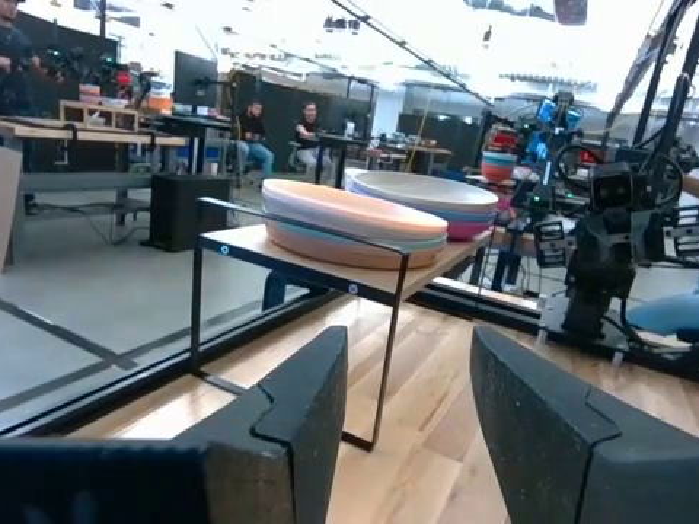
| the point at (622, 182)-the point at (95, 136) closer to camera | the point at (622, 182) |
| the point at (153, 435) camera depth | 1.3 feet |
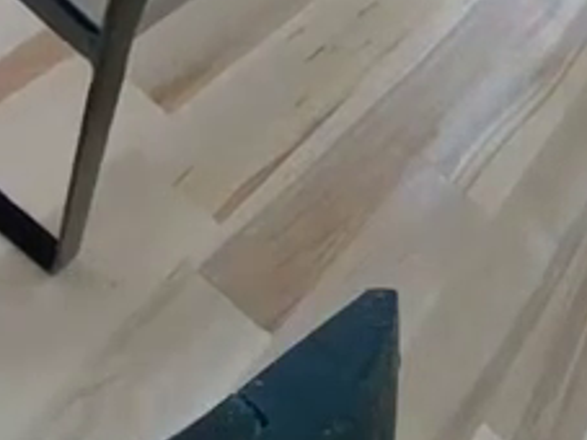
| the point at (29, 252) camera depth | 1.0 feet |
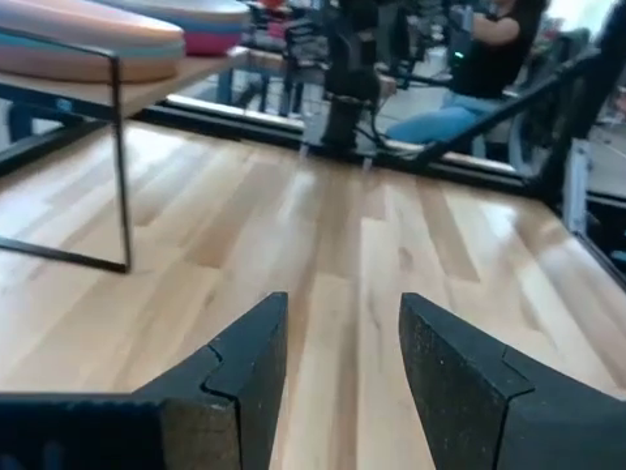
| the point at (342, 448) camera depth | 0.8 feet |
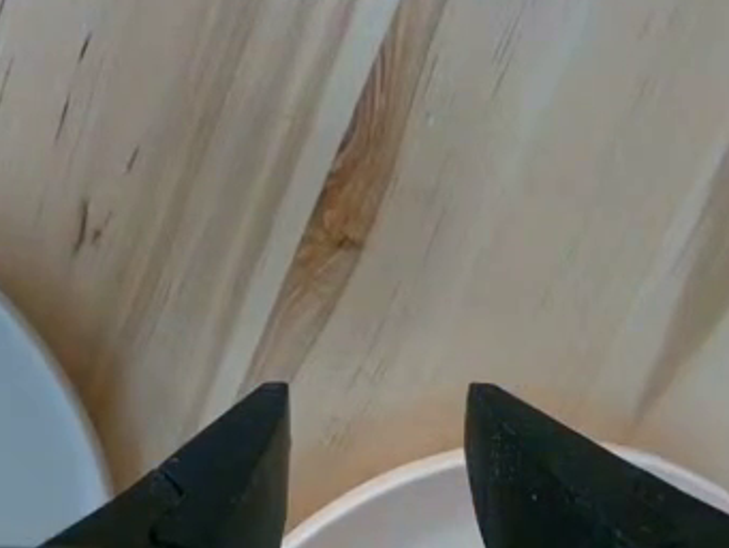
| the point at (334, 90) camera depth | 0.6 feet |
